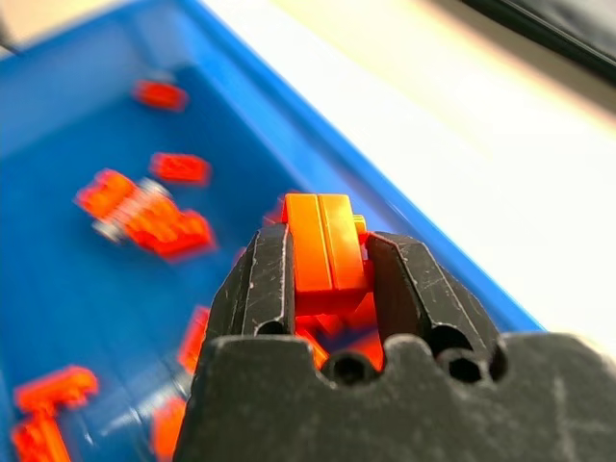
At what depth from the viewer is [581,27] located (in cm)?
26.2

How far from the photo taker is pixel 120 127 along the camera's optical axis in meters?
0.294

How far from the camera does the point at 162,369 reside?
20.4 centimetres

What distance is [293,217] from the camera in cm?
11.2

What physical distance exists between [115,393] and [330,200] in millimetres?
166

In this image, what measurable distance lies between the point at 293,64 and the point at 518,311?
24.7 cm

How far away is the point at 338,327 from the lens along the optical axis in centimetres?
19.9

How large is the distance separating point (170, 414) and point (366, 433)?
0.167m

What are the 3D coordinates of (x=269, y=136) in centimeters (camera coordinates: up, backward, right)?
(6.8, -27.6, -2.4)

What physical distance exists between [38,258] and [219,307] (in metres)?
0.234

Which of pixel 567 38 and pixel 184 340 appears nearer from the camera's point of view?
pixel 184 340

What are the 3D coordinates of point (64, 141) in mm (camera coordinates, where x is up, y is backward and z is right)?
(69, -292, -185)

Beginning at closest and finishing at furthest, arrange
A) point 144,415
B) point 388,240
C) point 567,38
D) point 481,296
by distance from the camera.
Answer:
point 388,240, point 481,296, point 144,415, point 567,38

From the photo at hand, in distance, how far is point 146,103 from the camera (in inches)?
11.90

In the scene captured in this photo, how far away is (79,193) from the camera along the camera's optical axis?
26.6cm

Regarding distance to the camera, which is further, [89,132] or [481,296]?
[89,132]

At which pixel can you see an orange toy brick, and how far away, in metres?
(324, 252), 0.105 metres

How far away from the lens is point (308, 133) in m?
0.221
